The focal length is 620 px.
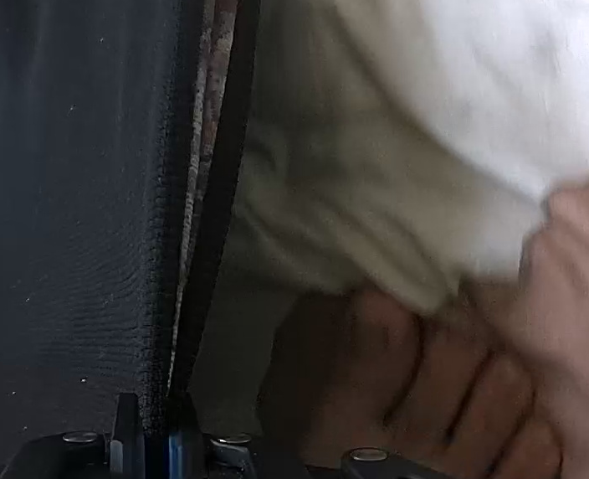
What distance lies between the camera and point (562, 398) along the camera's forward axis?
167 millimetres

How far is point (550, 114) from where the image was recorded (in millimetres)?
159

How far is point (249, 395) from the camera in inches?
9.16

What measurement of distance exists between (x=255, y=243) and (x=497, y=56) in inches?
4.20

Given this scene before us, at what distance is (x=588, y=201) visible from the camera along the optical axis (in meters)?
0.16

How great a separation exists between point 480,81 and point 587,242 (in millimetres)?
54

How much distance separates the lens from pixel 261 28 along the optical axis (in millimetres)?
218

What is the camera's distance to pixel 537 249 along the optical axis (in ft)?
0.56

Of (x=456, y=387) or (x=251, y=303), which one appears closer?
(x=456, y=387)

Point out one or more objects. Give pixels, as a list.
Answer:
- black garment (64, 98)

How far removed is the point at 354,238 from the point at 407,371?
0.05m

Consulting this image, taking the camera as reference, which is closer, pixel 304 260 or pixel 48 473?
pixel 48 473

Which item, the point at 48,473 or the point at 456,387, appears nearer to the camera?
the point at 48,473

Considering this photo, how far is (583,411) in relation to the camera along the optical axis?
161 millimetres

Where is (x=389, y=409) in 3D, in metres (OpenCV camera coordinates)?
(0.034, 0.058, 0.209)

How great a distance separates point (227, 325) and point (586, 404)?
5.21 inches

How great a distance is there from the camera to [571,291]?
0.16 m

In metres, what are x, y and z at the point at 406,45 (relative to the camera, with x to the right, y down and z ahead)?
(0.036, -0.060, 0.185)
